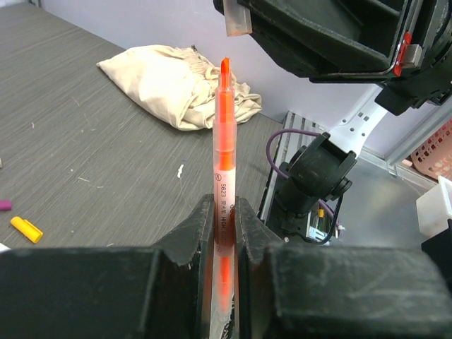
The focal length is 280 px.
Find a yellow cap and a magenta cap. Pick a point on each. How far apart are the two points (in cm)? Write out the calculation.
Yellow cap: pixel (25, 227), depth ≈ 33.1 cm
Magenta cap: pixel (5, 204), depth ≈ 34.0 cm
Gap across the image ≈ 4.2 cm
Depth gap = 34.0 − 33.1 = 0.9 cm
Straight-line distance = √(gap across the image² + depth gap²) = √(4.2² + 0.9²) = 4.3 cm
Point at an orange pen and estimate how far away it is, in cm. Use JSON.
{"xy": [224, 125], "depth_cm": 11.2}
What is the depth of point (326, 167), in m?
0.389
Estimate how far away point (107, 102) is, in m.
0.536
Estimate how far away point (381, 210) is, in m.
0.585
